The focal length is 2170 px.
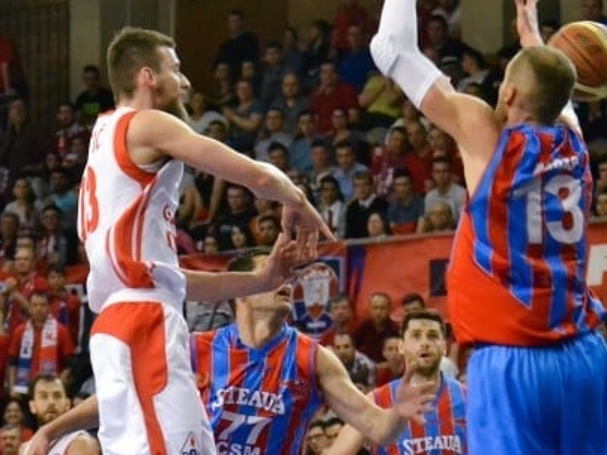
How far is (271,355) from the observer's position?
9302mm

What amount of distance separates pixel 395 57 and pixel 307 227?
2.34 feet

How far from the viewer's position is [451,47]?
74.8 feet

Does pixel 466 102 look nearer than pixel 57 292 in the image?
Yes

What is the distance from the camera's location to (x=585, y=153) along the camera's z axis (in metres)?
7.52

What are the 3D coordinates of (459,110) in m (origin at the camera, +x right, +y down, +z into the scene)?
(0.53, -0.40, 7.40)

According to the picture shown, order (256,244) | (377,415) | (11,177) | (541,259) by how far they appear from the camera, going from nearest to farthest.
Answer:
(541,259) → (377,415) → (256,244) → (11,177)

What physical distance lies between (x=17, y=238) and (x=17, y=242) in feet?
1.20

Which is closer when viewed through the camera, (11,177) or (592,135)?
(592,135)

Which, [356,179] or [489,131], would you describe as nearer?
[489,131]

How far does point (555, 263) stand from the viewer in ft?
24.1

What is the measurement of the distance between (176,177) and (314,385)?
5.74 feet

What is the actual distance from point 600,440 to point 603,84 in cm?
134

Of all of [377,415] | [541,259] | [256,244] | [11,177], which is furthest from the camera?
[11,177]

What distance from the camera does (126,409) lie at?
24.9 feet

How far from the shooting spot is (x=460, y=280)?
294 inches

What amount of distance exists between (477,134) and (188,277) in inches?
62.1

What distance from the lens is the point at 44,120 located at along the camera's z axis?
2933 centimetres

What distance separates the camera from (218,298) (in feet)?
27.8

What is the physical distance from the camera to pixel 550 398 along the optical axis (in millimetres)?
7200

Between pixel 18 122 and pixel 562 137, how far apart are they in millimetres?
19472

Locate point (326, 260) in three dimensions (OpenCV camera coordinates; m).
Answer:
(0.21, 0.30, 19.54)

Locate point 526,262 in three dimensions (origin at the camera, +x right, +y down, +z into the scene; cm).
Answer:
(75, 12, 733)
